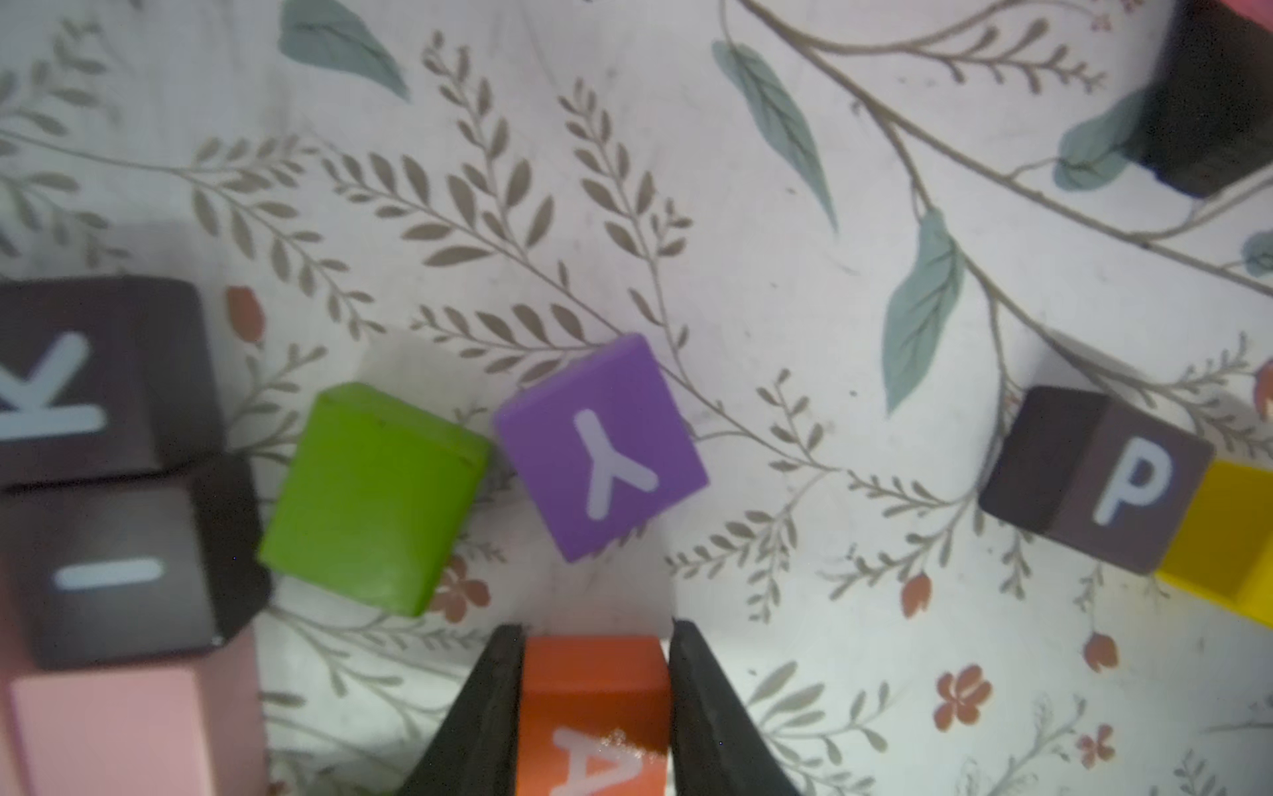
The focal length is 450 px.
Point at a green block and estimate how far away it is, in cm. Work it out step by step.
Position in the image: (386, 465)
Edges: (291, 466), (457, 532)
Size in pixels = √((457 − 291)² + (532 − 466)²) = 179 px
Physical size ≈ 2.9 cm
Distance = focal length × physical size / size in pixels = 450 × 2.9 / 179 = 7.3 cm
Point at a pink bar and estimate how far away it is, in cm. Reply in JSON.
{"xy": [152, 728], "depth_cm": 7.8}
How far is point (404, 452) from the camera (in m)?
0.076
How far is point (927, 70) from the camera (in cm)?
9.2
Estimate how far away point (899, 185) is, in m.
0.095
